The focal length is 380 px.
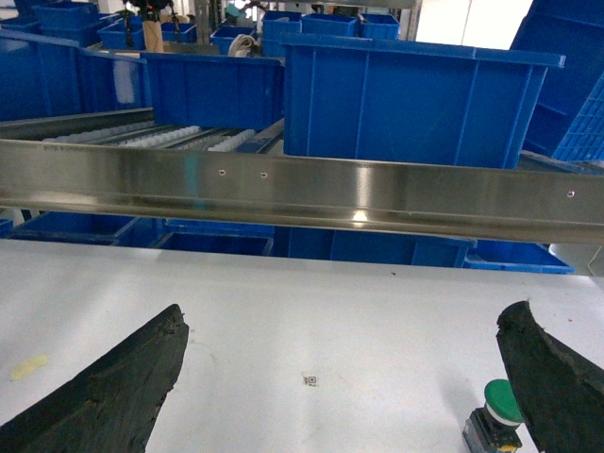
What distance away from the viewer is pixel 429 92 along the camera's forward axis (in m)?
0.47

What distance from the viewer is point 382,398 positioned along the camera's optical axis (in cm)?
38.8

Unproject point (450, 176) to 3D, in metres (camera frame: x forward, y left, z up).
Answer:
(0.479, -0.178, 0.072)

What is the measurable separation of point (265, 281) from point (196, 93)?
0.60 metres

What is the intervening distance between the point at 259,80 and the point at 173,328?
90.0 cm

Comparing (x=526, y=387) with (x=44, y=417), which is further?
(x=526, y=387)

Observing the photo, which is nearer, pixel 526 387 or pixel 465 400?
pixel 526 387

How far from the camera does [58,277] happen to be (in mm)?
536

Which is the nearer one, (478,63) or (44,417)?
(44,417)

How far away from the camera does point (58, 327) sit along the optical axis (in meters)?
0.45

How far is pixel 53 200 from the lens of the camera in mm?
536

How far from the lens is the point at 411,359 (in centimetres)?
43.6

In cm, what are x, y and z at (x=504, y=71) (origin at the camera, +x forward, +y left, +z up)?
(45.9, -23.6, 19.8)

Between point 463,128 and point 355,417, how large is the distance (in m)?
0.37

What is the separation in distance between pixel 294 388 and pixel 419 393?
0.426ft

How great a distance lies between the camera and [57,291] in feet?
1.68

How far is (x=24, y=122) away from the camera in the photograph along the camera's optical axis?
28.33 inches

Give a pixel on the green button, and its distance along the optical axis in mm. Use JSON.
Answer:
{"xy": [502, 412], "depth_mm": 303}
